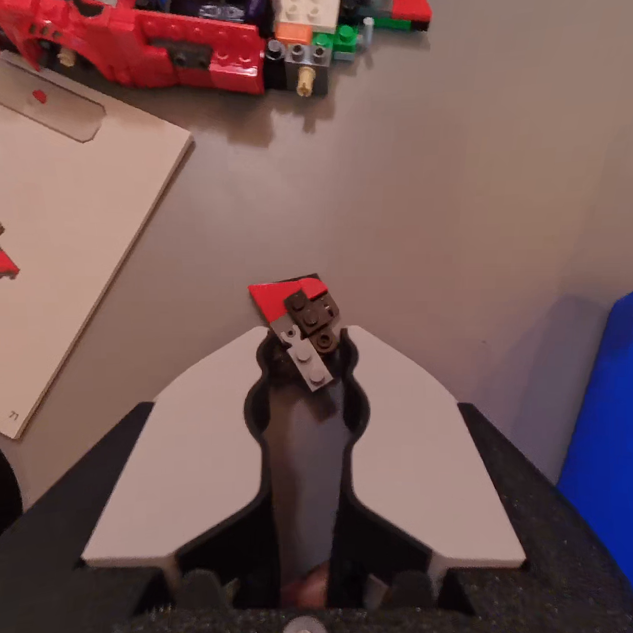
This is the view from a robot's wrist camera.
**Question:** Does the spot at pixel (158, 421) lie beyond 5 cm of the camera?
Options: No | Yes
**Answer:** Yes

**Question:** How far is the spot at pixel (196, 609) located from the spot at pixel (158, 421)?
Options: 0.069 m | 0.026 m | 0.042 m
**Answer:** 0.042 m

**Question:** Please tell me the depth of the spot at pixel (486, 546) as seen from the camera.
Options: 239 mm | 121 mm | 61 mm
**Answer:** 61 mm

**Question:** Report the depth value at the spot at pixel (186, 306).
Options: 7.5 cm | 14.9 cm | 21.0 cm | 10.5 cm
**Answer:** 14.9 cm

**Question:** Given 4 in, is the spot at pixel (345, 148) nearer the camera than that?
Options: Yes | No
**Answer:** No

